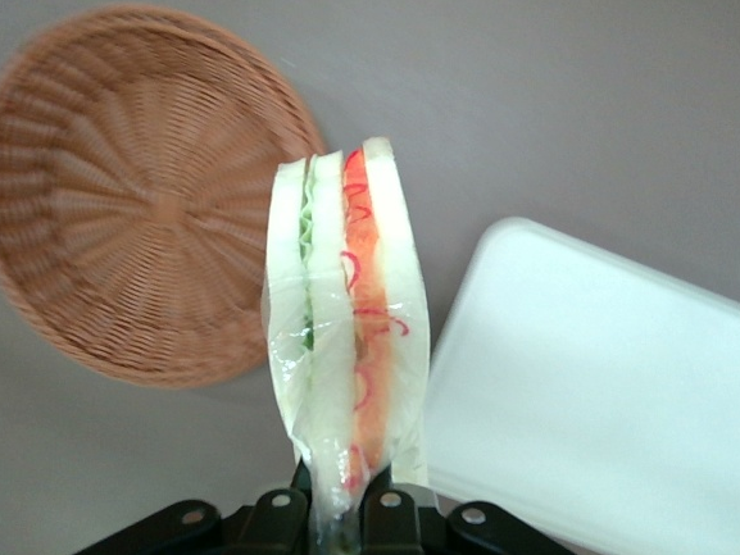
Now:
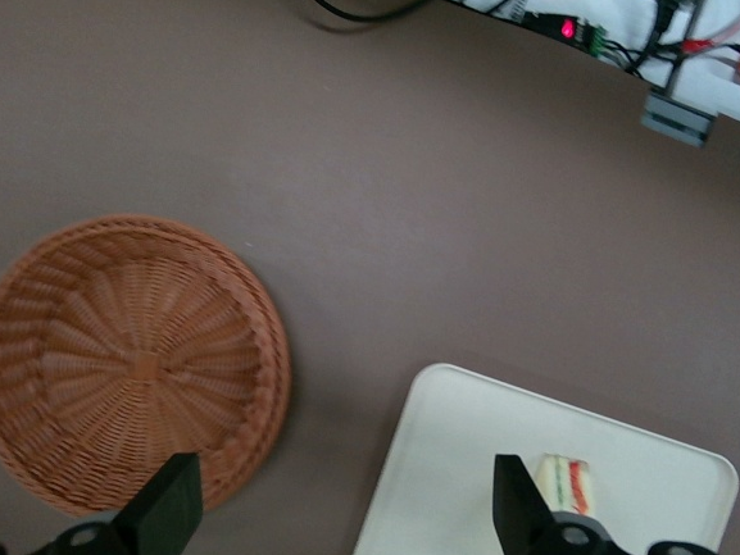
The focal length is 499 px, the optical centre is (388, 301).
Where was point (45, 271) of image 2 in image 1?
[45, 83]
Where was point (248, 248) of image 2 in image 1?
[286, 66]
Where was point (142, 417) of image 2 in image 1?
[167, 268]
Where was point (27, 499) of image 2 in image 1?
[51, 352]
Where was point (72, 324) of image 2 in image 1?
[82, 156]
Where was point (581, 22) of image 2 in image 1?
out of view
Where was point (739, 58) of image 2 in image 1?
out of view
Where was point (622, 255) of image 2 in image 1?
out of view
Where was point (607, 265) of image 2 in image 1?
out of view
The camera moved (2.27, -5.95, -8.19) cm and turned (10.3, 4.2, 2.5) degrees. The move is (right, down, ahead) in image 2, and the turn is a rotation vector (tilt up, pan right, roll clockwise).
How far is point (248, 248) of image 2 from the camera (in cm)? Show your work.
Match in image 1: (286, 66)
Lens distortion: small
With the camera's turn undone = (286, 66) rotated by (-10.3, -4.2, -2.5) degrees = (247, 170)
Parallax in y = 170 - 248 = -78 px
Pixels from centre = 170 - 301 = -131 px
Depth = (focal length * move down - pixels from centre * move ahead) / parallax = (499 * (-5.95) - (-131) * (-8.19)) / (-78) = (-2969.05 - 1072.89) / (-78) = -4041.94 / (-78) = 51.8 cm
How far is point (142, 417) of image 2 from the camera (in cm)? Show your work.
Match in image 1: (167, 268)
Lens distortion: small
With the camera's turn undone = (167, 268) rotated by (-10.3, -4.2, -2.5) degrees = (121, 369)
Parallax in y = 369 - 417 = -48 px
Pixels from centre = 369 - 301 = 68 px
Depth = (focal length * move down - pixels from centre * move ahead) / parallax = (499 * (-5.95) - 68 * (-8.19)) / (-48) = (-2969.05 - (-556.92)) / (-48) = -2412.13 / (-48) = 50.3 cm
